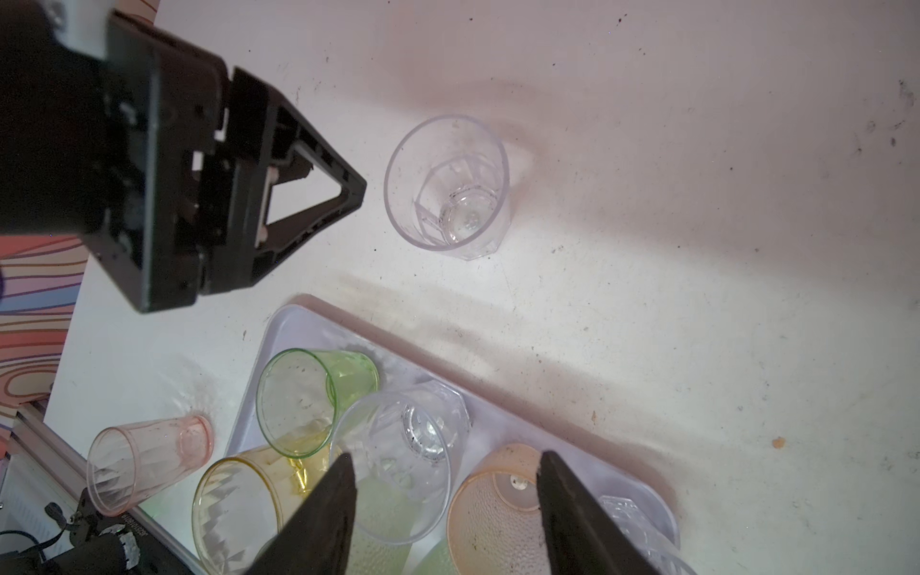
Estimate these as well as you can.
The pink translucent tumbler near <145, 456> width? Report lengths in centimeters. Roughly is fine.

~7 centimeters

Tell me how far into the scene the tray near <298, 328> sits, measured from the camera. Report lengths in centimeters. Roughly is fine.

~34 centimeters

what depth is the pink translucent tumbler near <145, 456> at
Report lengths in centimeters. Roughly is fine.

~31 centimeters

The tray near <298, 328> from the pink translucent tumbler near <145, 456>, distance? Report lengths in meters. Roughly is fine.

~0.18 meters

